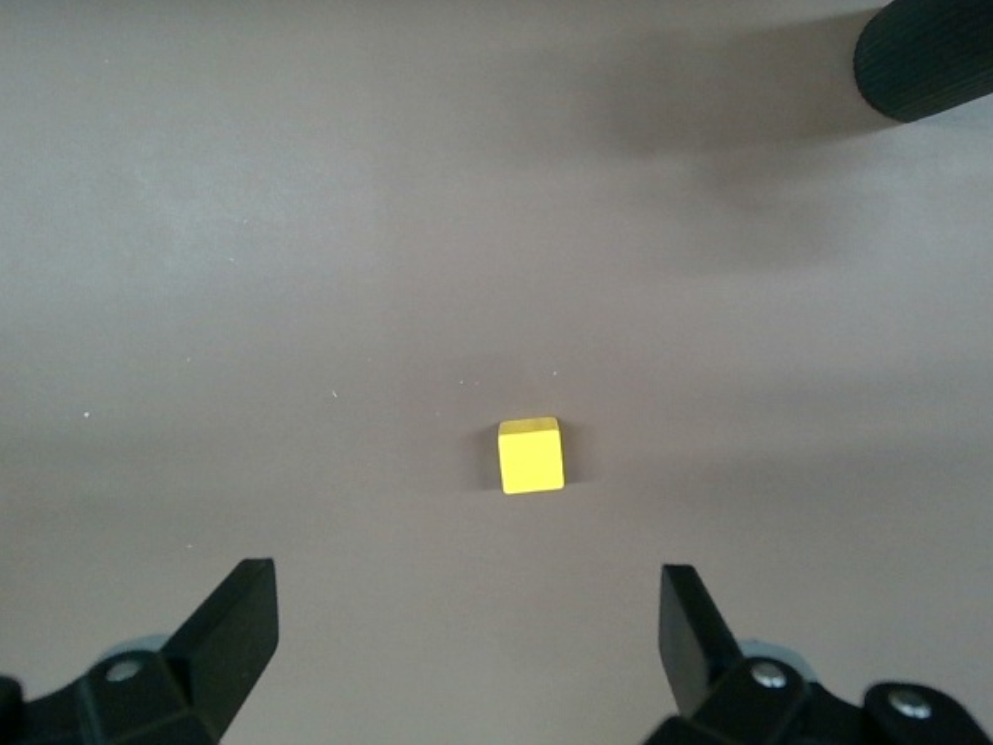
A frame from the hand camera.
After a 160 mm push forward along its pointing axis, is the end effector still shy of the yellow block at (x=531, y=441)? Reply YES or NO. YES
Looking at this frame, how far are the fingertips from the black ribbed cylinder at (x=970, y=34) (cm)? 44.8
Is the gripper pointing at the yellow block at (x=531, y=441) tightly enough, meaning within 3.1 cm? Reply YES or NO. NO
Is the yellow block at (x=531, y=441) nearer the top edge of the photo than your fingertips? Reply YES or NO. YES
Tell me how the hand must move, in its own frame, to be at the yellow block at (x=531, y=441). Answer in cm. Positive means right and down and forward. 2.5, 6.0, 35.2
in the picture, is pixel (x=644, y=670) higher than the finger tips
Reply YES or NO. NO
